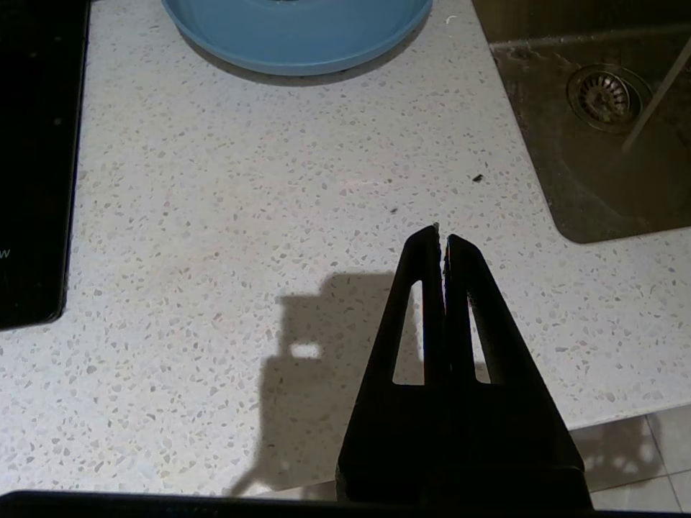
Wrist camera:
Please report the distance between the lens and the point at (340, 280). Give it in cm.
The picture puts the point at (340, 280) at a depth of 25.5 cm.
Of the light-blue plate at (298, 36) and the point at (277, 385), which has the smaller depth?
Of the light-blue plate at (298, 36) and the point at (277, 385), the camera is closer to the point at (277, 385).
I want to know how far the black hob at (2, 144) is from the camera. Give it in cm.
The z-distance from the camera to the black hob at (2, 144) is 29.3 cm.
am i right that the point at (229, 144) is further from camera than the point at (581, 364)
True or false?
True.
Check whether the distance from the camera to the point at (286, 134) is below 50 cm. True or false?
True.
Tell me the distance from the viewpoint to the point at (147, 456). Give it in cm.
Measured from the camera, the point at (147, 456) is 22.4 cm away.
